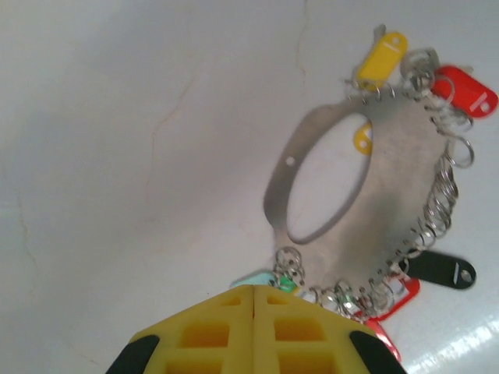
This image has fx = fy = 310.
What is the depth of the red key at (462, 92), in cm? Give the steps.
Physical size ≈ 2.2 cm
Edges: (455, 105), (472, 78)
Size in pixels = √((472 - 455)² + (105 - 78)²) = 32 px
Depth = focal length · physical size / size in pixels = 310 · 2.2 / 32 = 21.3 cm
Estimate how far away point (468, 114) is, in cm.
21.9
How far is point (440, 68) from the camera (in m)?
0.225
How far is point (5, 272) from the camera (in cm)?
38.0
